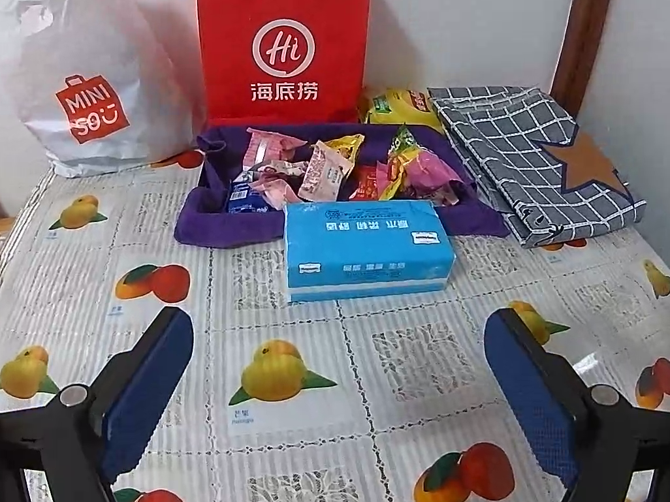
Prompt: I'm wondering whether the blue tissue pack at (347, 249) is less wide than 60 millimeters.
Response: No.

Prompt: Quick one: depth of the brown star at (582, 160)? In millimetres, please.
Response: 561 millimeters.

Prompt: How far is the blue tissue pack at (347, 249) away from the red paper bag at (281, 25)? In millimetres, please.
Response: 319 millimeters.

